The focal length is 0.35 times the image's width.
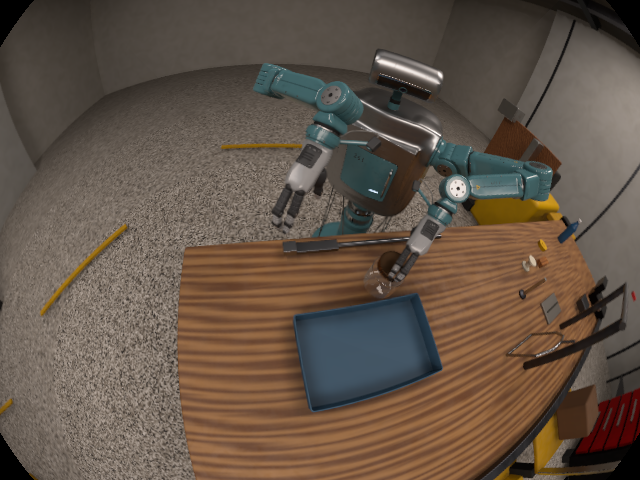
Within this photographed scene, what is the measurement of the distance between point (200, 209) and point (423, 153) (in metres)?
1.79

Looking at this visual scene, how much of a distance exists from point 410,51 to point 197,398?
9354 millimetres

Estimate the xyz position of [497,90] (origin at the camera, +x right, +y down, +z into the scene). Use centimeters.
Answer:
(492.6, -414.9, 386.3)

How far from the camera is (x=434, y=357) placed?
0.51 meters

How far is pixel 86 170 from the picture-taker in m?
1.89

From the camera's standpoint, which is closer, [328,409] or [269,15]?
[328,409]

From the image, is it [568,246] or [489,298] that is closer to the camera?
[489,298]

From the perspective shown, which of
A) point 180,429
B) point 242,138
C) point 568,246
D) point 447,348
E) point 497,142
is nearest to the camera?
point 447,348

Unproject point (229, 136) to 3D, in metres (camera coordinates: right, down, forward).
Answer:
(-1.154, -1.319, 2.505)

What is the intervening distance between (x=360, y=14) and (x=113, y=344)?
28.932 feet

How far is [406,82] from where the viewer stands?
1.532 ft

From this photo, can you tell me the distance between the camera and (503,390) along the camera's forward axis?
1.516 feet

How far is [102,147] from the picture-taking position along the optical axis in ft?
7.27

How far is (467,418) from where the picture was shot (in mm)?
416

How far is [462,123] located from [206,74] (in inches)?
283.91

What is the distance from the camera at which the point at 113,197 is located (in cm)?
169.7

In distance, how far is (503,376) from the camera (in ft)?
1.62

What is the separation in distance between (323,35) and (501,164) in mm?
7572

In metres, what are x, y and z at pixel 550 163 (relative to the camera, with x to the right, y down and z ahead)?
(2.180, -0.724, 1.232)

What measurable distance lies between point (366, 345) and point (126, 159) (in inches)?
133.13

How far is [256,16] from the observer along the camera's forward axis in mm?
4017

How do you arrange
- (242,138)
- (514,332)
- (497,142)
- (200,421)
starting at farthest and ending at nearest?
(242,138) > (497,142) > (514,332) > (200,421)

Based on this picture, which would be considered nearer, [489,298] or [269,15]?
[489,298]
